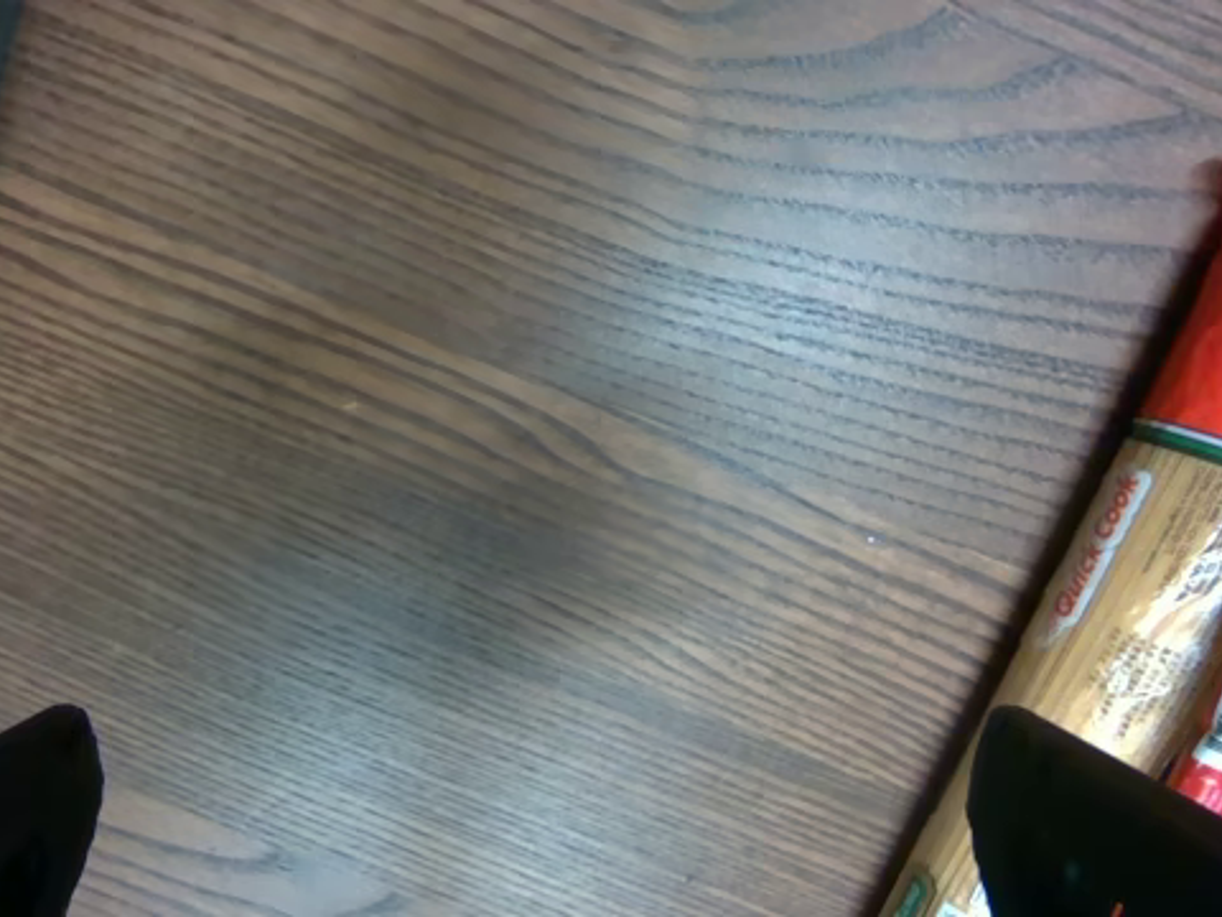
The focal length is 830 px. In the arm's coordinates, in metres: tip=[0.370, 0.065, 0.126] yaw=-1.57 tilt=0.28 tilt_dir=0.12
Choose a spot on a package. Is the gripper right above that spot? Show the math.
Package: pixel (1218, 472)
Where the gripper would land: (535, 500)
Error right in the picture ≈ 0.164 m
Error up in the picture ≈ 0.015 m
Picture right, in the arm's axes = (cos(yaw), sin(yaw)) = (cos(-1.57), sin(-1.57)) = (0.001, -1.000)
Picture up, in the arm's axes = (-sin(yaw), cos(yaw)) = (1.000, 0.001)
Move = error right · picture right + error up · picture up = 0.164 · (0.001, -1.000) + 0.015 · (1.000, 0.001) = (0.015, -0.164) m
Goal = tip + move = (0.370, 0.065) + (0.015, -0.164) = (0.385, -0.099) m
Distance to move = √(0.015² + (-0.164)²) = 0.165 m
Lined up (within 0.02 m)? 0.165 ≥ 0.02, so no
